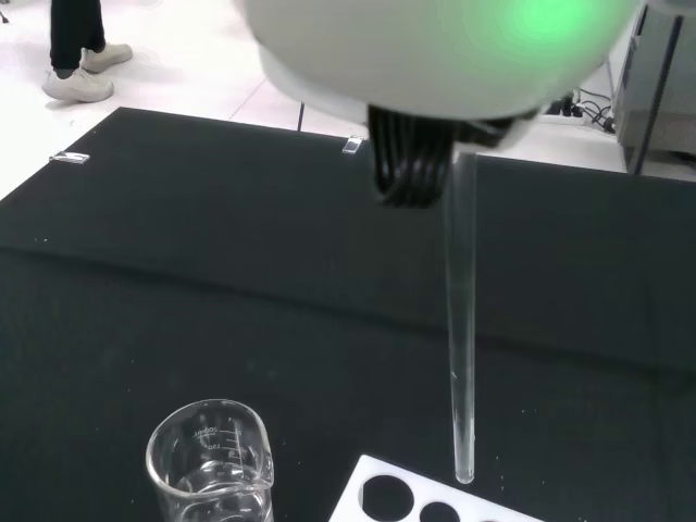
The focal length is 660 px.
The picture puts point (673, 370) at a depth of 0.56m.
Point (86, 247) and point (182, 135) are 0.25m apart.
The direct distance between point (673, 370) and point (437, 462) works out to 0.23m.
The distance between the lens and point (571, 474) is 0.48m.
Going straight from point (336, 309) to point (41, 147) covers 2.03m.
